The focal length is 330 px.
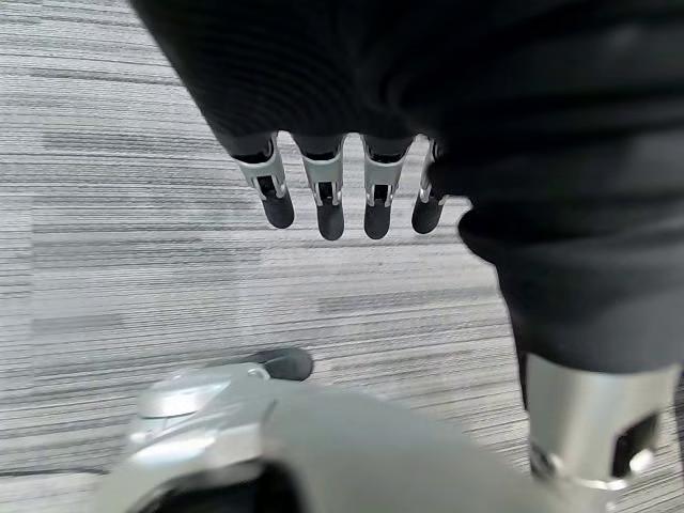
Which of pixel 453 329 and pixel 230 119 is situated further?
pixel 453 329

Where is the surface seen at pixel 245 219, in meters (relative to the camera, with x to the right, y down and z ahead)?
(-0.181, -0.098, 0.582)

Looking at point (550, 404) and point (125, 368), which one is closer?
point (550, 404)

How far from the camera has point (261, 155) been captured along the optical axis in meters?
0.125

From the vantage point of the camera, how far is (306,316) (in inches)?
22.66

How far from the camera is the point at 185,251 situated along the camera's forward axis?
21.81 inches

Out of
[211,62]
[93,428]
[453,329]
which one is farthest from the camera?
[453,329]

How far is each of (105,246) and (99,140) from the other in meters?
0.180

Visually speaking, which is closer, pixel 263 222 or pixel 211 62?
pixel 211 62

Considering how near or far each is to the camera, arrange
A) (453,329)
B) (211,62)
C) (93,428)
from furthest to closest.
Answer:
(453,329), (93,428), (211,62)

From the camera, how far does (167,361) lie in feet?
1.724

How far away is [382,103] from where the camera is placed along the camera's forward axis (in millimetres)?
67

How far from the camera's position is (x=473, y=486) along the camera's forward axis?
6.57 inches

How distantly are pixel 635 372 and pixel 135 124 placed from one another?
0.711m

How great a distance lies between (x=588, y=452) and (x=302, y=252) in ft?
1.773

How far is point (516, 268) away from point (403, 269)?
0.567 meters

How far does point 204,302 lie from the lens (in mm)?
547

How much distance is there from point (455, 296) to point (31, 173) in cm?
74.4

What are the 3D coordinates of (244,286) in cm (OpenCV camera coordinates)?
(-17.7, 1.9, 56.3)

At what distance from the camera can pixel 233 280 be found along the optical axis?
0.562m

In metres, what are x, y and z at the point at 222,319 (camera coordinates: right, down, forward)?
(-0.208, 0.071, 0.549)

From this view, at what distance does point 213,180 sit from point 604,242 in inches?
24.30

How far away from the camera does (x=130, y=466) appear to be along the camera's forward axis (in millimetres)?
200
